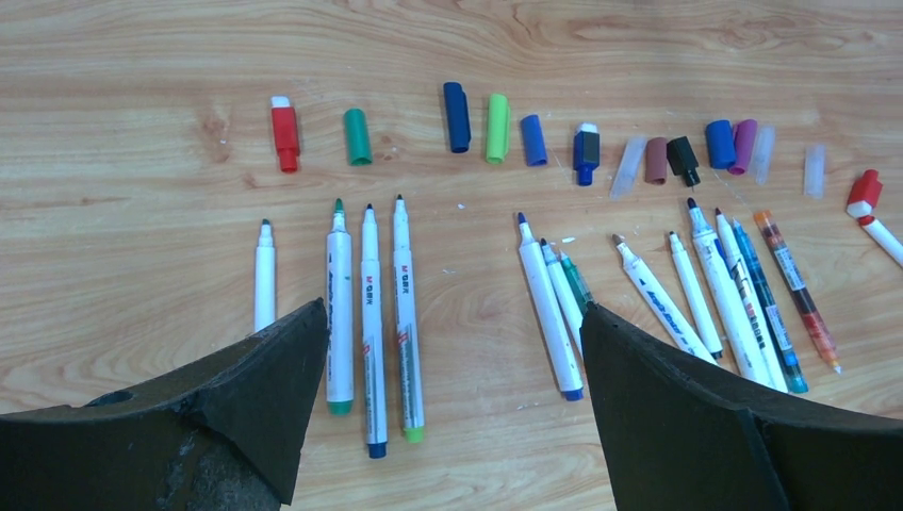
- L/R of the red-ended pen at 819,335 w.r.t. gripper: right
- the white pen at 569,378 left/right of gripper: right
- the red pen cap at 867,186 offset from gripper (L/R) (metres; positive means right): 0.307
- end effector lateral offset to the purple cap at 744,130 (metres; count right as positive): 0.204
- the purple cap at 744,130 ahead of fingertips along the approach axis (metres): 0.197
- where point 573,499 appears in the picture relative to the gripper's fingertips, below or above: below
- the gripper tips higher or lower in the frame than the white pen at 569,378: higher
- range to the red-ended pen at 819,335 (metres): 0.311
